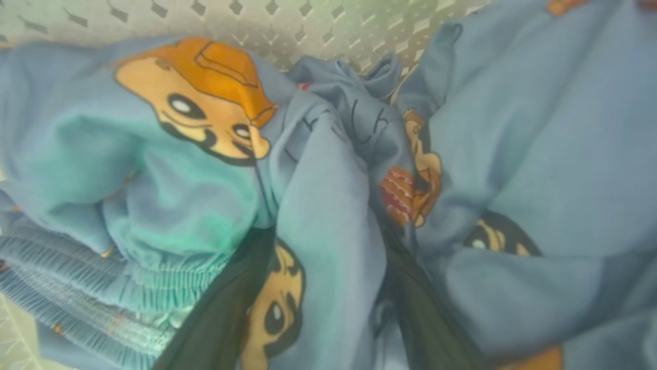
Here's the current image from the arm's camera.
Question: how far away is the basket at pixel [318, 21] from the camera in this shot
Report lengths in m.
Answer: 0.123

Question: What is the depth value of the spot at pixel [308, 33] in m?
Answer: 0.130

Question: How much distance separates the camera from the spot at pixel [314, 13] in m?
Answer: 0.118

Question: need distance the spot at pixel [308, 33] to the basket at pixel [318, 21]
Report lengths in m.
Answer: 0.009

